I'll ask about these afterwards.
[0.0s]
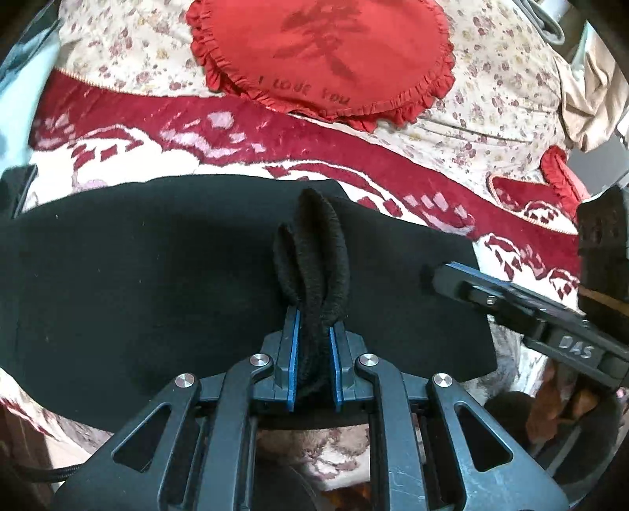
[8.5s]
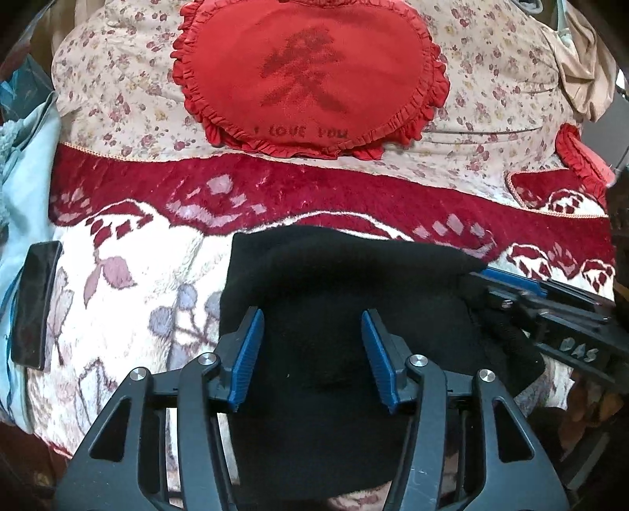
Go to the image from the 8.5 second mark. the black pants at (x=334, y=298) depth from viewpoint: 132mm
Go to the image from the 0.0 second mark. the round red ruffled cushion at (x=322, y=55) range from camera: 234mm
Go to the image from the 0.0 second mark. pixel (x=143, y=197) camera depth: 112mm
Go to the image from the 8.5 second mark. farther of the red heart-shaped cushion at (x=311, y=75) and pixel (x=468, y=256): The red heart-shaped cushion at (x=311, y=75)
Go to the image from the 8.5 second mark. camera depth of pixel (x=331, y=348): 119mm
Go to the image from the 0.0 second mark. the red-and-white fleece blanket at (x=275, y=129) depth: 223mm
